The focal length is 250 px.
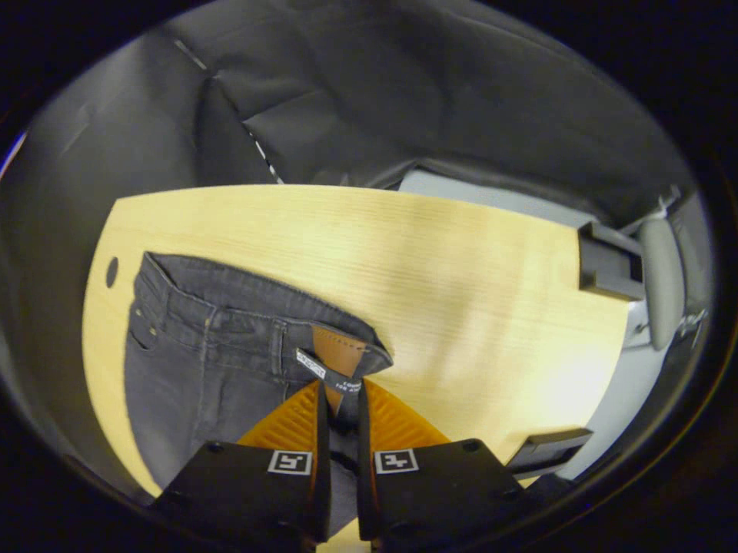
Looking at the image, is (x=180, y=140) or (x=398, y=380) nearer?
(x=398, y=380)

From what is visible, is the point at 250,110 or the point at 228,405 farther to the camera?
the point at 250,110

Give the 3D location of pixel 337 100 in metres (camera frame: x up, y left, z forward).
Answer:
(0.648, 0.080, 0.600)

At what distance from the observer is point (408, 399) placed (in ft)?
0.449

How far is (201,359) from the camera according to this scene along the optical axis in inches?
5.69

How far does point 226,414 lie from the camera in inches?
5.28

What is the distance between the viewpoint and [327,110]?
0.632 metres

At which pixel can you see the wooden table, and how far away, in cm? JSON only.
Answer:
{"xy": [477, 292], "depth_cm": 14.6}

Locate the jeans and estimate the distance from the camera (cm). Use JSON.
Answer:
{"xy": [209, 361], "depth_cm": 14.3}

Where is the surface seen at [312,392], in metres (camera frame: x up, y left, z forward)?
(-0.070, 0.029, 0.116)

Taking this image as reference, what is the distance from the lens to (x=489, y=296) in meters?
0.144

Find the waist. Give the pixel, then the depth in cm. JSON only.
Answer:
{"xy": [247, 319], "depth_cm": 14.7}

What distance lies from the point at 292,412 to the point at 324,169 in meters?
1.010

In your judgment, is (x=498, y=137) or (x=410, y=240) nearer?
(x=410, y=240)

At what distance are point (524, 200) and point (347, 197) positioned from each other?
0.883 meters

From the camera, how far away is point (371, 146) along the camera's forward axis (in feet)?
2.759

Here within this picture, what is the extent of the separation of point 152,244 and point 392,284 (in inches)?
11.99

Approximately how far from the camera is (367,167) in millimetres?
957

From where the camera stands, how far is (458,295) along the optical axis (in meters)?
0.147

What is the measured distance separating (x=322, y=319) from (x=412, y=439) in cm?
9.4
